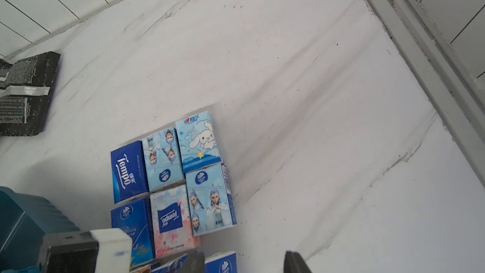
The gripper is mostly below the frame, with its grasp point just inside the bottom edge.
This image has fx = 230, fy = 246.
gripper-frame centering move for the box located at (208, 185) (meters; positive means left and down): (0.045, 0.091)
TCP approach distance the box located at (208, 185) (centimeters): 16.5
